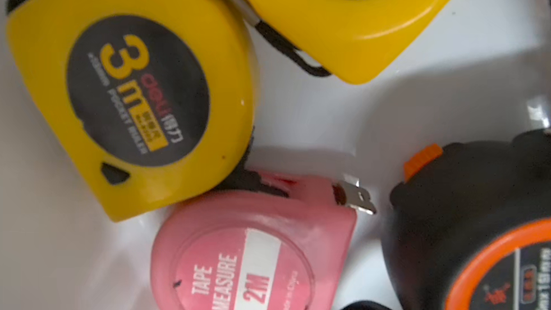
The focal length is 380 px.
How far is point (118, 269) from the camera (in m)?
0.128
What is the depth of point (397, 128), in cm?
11.3
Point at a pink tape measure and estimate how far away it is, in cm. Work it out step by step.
Pixel: (248, 249)
Endpoints: (169, 218), (335, 290)
Size in the image = √((335 - 169)² + (290 - 218)²) = 181 px
Physical size ≈ 5.3 cm
Depth = focal length · physical size / size in the image = 380 · 5.3 / 181 = 11.1 cm
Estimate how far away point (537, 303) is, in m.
0.089
